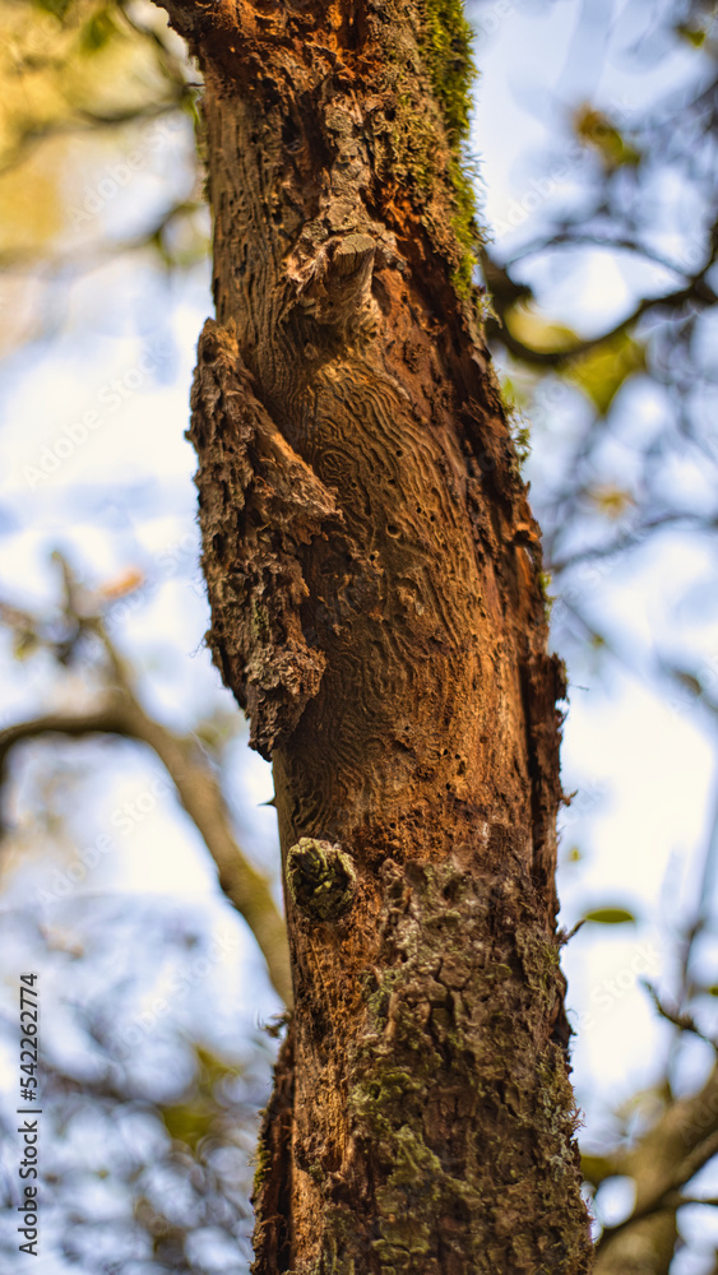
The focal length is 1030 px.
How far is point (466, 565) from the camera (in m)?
0.566
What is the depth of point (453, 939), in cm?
49.5
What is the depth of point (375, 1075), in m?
0.474
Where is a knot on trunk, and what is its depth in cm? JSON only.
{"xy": [320, 879], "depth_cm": 50.0}
